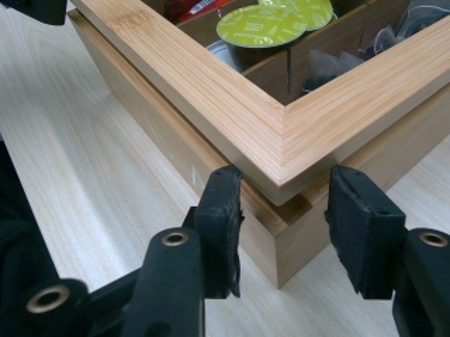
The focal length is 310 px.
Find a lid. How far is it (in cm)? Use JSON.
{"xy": [259, 25], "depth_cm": 17.5}
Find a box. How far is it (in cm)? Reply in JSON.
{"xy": [220, 118], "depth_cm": 9.8}
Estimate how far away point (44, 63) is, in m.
0.314
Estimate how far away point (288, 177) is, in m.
0.085
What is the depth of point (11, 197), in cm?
26.9
